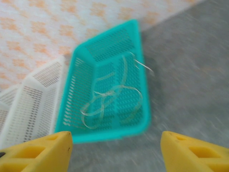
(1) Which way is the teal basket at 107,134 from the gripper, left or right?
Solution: left
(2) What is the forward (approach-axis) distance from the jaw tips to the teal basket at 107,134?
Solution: 143 millimetres
